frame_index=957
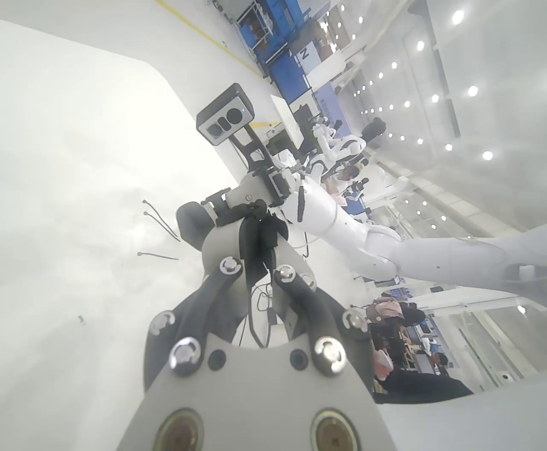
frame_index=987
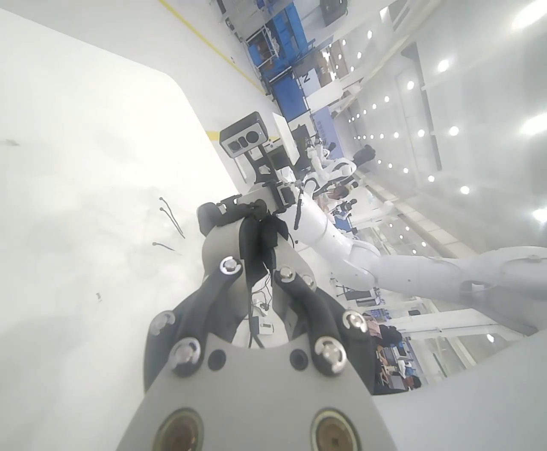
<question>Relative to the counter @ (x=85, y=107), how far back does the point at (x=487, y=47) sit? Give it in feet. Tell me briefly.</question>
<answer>By about 9.4 feet.</answer>
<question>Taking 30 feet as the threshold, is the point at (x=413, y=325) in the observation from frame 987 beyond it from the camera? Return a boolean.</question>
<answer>False</answer>
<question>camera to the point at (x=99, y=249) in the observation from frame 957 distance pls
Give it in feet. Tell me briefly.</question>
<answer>Close to 0.9 feet.</answer>
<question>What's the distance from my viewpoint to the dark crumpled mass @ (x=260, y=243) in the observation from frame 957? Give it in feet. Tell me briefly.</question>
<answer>That's 0.4 feet.</answer>
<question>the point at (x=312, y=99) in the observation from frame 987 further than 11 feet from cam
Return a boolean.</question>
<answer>True</answer>
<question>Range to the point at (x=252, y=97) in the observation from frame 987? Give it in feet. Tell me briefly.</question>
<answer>It's 13.9 feet away.</answer>
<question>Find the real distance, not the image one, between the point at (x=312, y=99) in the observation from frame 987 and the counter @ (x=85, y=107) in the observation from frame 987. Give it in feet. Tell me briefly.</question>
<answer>Straight line: 22.1 feet.</answer>
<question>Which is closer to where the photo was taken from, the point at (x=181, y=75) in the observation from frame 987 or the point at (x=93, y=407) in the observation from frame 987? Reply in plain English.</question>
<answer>Should be the point at (x=93, y=407) in the observation from frame 987.</answer>
